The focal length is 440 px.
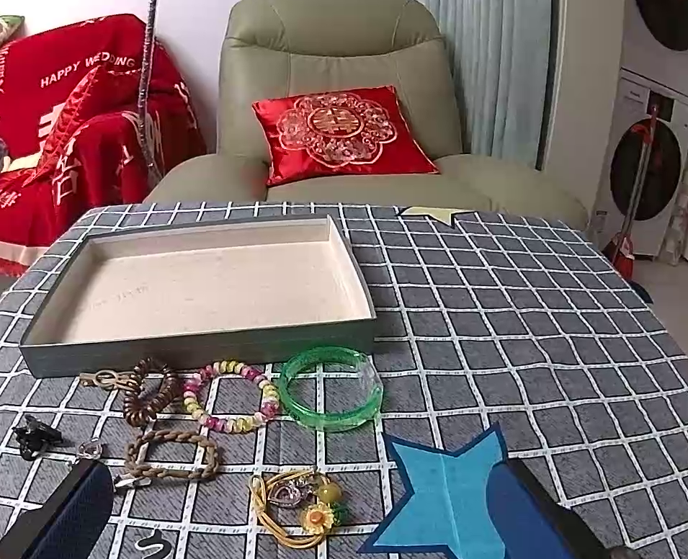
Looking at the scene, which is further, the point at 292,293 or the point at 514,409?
the point at 292,293

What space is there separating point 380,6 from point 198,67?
0.794 meters

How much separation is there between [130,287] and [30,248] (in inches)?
32.27

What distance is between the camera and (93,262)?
45.5cm

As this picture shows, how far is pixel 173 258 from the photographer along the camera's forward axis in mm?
473

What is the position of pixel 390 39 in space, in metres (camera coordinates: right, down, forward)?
(0.169, -0.801, 1.317)

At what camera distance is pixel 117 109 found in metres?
1.101

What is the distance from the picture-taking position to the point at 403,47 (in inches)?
52.55

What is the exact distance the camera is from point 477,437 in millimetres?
280

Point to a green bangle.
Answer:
(330,397)

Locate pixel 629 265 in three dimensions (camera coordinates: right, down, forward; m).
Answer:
(1.193, -0.097, 1.577)

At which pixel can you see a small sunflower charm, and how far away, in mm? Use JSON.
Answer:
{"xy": [317, 520], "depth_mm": 214}

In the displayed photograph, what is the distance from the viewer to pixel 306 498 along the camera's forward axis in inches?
9.23

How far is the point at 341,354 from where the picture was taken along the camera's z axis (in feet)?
1.094

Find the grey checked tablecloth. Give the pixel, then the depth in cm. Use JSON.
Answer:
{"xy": [526, 350], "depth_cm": 36.6}

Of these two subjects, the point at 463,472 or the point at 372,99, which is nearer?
the point at 463,472

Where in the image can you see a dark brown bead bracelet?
(150,397)

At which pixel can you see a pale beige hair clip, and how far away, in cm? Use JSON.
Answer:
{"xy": [105, 380], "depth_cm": 30.2}

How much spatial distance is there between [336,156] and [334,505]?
3.011ft

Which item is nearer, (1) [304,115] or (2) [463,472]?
(2) [463,472]

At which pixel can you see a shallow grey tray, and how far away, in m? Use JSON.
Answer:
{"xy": [195, 343], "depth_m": 0.311}

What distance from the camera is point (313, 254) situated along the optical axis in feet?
1.612

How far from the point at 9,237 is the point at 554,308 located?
1231mm
